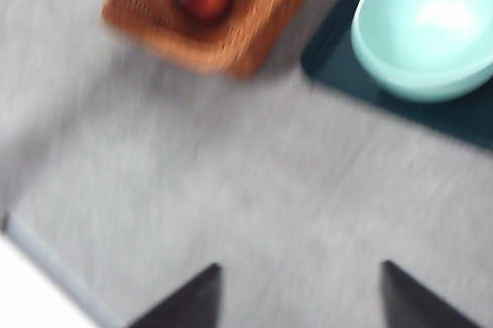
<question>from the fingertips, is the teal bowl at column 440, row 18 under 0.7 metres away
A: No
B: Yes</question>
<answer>B</answer>
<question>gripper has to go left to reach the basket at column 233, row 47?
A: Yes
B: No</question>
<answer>A</answer>
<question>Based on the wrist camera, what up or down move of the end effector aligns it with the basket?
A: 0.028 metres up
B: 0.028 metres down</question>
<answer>A</answer>
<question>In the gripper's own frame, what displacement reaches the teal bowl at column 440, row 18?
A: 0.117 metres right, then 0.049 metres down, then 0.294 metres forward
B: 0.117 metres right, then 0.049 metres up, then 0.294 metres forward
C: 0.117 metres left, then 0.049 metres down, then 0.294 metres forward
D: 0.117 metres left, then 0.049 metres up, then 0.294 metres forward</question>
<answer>B</answer>
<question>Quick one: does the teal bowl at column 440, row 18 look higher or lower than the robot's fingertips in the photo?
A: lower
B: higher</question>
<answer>B</answer>
